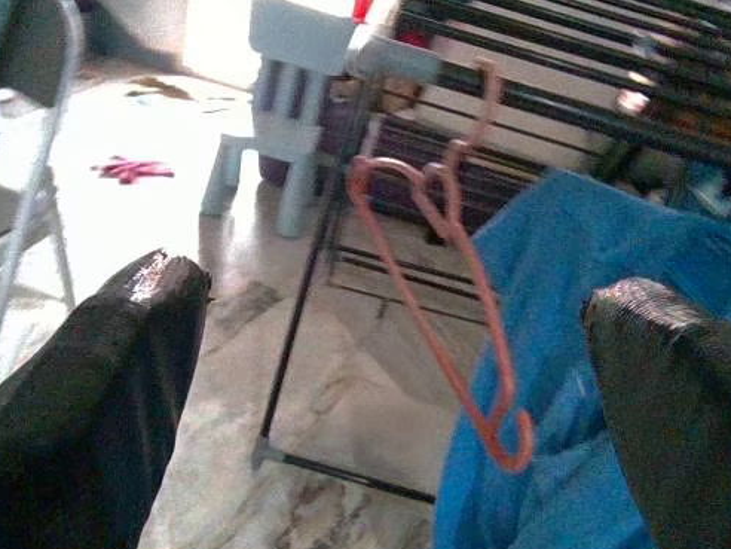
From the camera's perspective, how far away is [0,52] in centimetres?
84.3

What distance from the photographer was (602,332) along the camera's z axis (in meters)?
0.099

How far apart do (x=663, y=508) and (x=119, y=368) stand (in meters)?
0.072

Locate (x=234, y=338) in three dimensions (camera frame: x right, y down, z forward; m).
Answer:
(-0.306, 0.150, 1.396)

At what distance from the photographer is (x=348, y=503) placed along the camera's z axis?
109.7 centimetres

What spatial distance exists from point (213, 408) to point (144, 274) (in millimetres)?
1188

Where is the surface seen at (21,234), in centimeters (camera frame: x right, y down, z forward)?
(-49.8, -5.8, 85.9)

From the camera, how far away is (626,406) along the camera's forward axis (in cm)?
9.1

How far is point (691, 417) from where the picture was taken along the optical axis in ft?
0.247

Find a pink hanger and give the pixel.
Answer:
[439, 264]

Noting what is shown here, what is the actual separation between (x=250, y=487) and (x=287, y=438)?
0.141 meters

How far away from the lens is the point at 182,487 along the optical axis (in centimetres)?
103.6

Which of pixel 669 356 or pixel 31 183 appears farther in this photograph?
pixel 31 183

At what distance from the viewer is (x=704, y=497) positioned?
2.91 inches

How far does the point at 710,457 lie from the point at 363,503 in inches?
43.63

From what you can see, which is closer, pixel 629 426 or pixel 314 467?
pixel 629 426

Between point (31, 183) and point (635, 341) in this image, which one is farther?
point (31, 183)

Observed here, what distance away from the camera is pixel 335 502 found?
3.585ft
